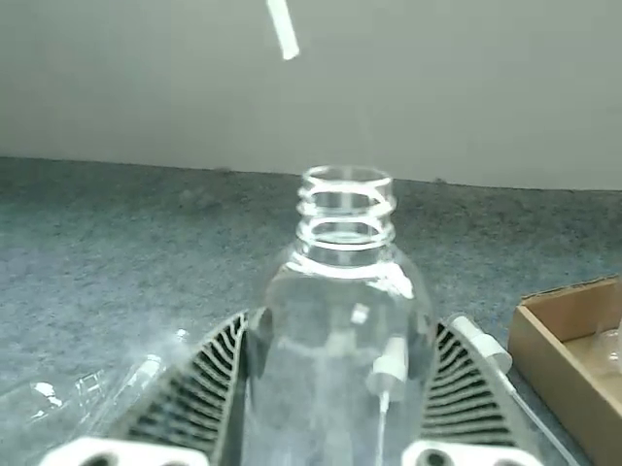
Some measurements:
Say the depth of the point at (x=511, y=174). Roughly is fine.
44 centimeters.

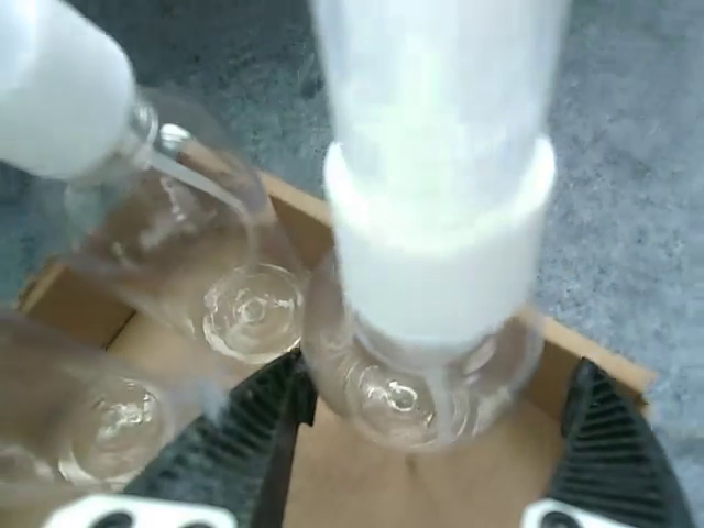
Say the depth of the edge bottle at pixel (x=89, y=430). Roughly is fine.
16 centimeters.

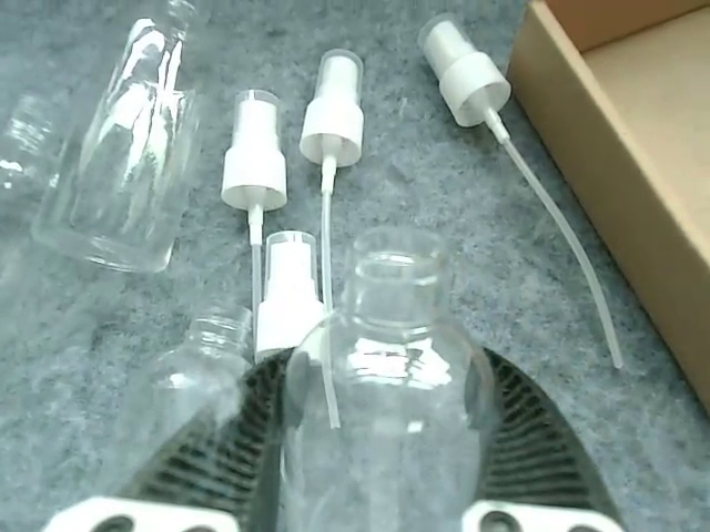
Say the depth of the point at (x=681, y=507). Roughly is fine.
16 centimeters.

